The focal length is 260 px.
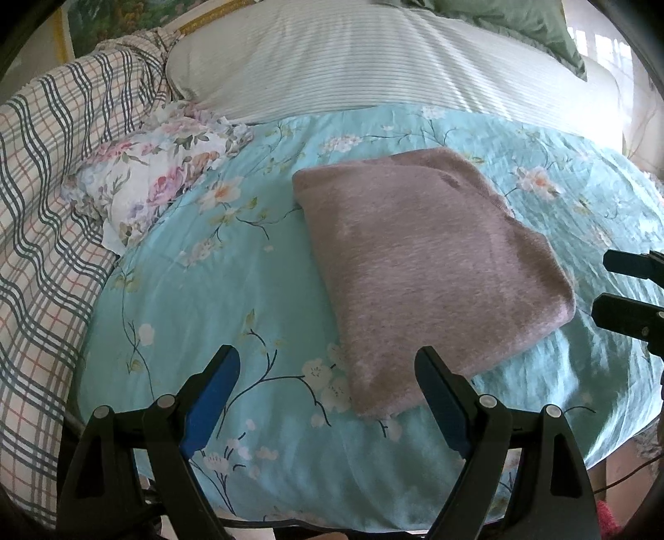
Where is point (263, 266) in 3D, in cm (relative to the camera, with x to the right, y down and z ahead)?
(-7.4, -1.4, 29.1)

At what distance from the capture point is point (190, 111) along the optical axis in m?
0.544

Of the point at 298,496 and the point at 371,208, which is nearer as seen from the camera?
the point at 298,496

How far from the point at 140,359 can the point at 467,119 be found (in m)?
0.753

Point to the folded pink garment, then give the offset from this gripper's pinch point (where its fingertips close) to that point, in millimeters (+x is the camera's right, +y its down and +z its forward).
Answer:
(427, 266), offset (84, -45, 73)

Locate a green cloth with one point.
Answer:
[518,20]

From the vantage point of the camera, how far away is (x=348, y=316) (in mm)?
192

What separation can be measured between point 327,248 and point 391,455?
19.1 centimetres

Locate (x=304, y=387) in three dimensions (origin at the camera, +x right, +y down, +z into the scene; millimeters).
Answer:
(-19, 87, 193)

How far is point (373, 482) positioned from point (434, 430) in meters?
0.059

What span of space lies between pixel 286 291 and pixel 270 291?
0.74 inches

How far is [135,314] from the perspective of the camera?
27.5cm

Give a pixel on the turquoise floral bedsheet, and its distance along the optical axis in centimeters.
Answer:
(207, 332), 24.3 centimeters

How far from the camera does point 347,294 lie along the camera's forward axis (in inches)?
7.99

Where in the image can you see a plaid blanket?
(50, 207)

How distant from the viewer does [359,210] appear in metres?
0.255

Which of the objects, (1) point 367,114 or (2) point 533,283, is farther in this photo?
(1) point 367,114

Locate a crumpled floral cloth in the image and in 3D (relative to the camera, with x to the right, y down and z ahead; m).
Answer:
[157, 187], at (-0.344, -0.186, 0.414)

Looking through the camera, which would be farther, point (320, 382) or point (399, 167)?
point (399, 167)

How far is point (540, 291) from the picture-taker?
17.3 cm

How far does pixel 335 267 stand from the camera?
0.228 m

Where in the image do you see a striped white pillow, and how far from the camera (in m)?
(353, 62), 0.455 m

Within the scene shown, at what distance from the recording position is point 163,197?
428mm
